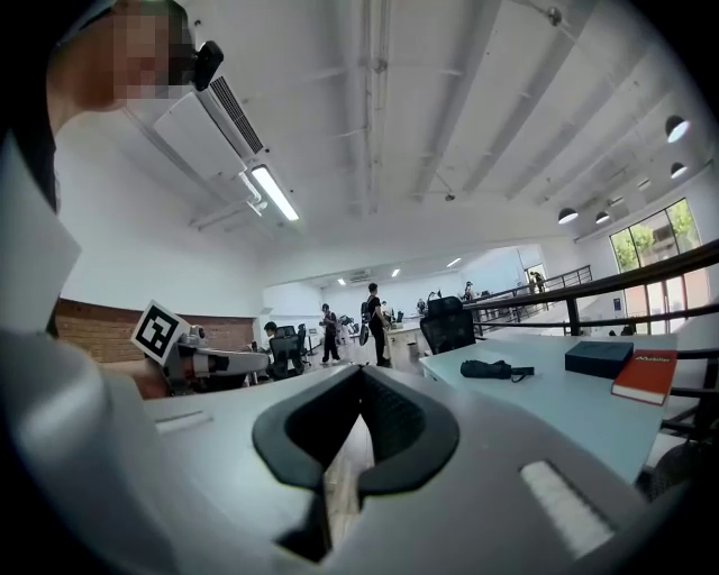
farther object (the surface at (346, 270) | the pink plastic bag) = No pink plastic bag in view
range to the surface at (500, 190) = 11.7 ft
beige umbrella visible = No
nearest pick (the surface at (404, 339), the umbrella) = The umbrella
